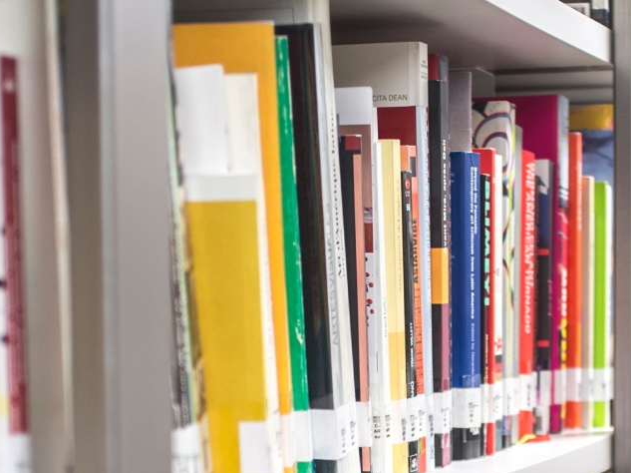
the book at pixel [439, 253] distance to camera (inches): 42
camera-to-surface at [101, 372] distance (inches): 28
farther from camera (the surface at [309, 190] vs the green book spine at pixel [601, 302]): green book spine at pixel [601, 302]
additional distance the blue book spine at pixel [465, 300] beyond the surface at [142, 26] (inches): 15
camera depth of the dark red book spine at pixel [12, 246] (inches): 27
